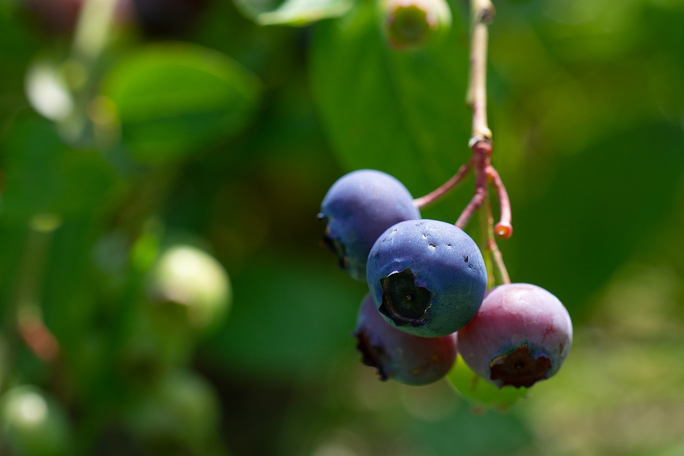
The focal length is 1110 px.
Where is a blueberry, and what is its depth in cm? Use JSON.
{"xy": [427, 277], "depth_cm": 12.5}
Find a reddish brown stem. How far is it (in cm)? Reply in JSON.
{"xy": [479, 179], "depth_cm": 13.5}
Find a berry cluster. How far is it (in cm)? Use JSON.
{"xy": [436, 293], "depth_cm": 12.5}
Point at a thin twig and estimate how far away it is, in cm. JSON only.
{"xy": [503, 205], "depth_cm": 13.5}
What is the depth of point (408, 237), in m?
0.126
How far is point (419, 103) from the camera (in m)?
0.170
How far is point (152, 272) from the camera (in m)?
0.201
